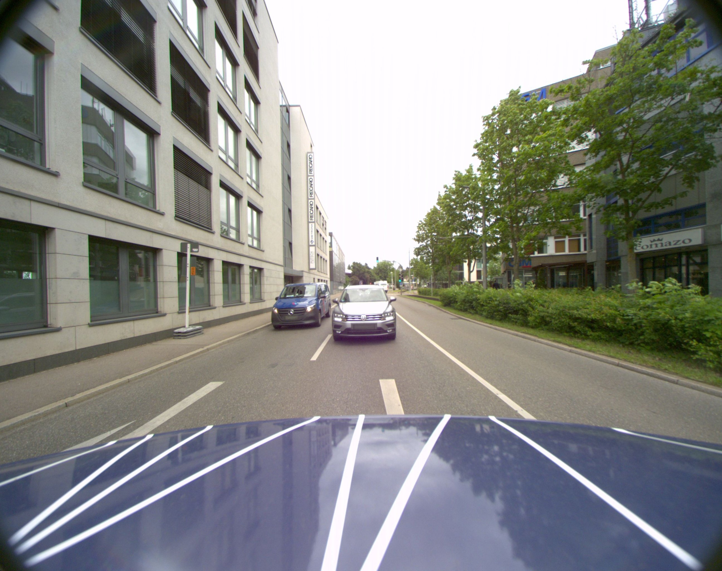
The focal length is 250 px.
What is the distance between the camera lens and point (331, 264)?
178ft

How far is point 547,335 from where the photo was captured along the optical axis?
302 inches

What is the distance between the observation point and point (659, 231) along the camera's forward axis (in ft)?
43.1

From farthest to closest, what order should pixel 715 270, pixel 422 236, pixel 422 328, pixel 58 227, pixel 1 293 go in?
pixel 422 236
pixel 715 270
pixel 422 328
pixel 58 227
pixel 1 293

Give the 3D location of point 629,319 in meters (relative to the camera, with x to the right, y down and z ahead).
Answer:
(5.55, 0.65, 5.27)

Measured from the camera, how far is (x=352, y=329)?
657cm

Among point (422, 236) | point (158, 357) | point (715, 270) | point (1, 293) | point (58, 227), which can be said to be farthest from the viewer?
point (422, 236)

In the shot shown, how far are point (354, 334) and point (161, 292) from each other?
6.08m

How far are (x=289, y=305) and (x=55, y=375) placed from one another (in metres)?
5.98

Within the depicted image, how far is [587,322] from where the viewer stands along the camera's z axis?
6.20m

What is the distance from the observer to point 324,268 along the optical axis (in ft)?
131

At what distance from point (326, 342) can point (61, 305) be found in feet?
19.3

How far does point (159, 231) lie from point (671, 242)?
71.8ft

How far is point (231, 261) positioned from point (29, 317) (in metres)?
7.16

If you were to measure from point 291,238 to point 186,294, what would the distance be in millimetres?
19256

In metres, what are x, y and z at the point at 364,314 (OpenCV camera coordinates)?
(0.05, 0.70, 6.75)

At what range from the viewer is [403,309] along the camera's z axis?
18.9m

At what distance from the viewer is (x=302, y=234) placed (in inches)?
1044

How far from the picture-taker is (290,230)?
87.0 ft

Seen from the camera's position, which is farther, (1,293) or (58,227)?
(58,227)

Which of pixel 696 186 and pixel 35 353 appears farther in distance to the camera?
pixel 696 186

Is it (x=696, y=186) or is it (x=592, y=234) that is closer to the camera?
(x=696, y=186)

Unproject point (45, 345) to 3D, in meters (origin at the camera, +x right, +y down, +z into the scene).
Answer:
(-6.11, 1.09, 4.89)
